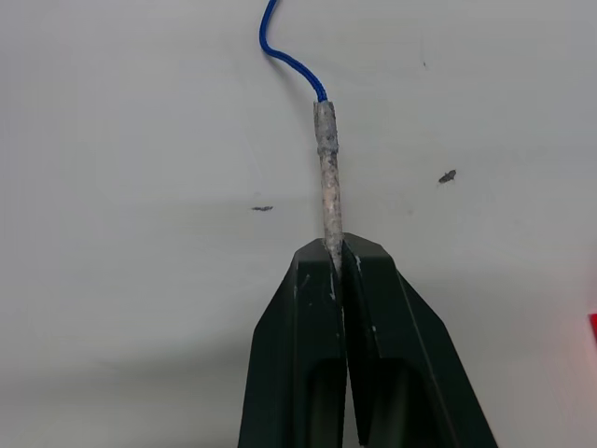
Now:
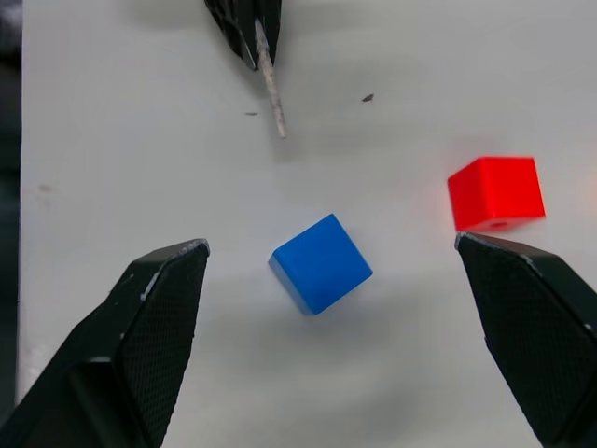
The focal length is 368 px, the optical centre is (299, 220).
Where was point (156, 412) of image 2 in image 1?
on the gripper
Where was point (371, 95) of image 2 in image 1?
[451, 173]
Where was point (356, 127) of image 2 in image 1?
[429, 222]
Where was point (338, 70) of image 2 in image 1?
[396, 131]
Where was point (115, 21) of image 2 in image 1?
[69, 67]
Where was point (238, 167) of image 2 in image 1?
[237, 297]
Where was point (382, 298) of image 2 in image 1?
out of view
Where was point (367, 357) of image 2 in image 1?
out of view
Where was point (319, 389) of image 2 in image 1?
out of view
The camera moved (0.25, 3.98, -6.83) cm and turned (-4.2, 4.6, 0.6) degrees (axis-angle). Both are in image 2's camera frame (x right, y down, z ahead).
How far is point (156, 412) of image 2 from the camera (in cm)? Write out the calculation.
In image 1: it moves with the camera, so can't triangulate
Estimated depth ≈ 6.7 cm
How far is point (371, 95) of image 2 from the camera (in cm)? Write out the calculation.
In image 1: (451, 173)
Lens distortion: small
With the camera's turn undone = (451, 173) rotated by (4.2, -4.6, -0.6) degrees = (418, 146)
Shift in y = 146 − 95 = 51 px
Pixels from centre = 146 − 220 = -74 px
Depth = (focal length × move down − pixels from centre × move ahead) ÷ shift = (368 × 3.98 − (-74) × (-6.83)) ÷ 51 = (1464.64 − 505.42) ÷ 51 = 959.22 ÷ 51 = 18.8 cm
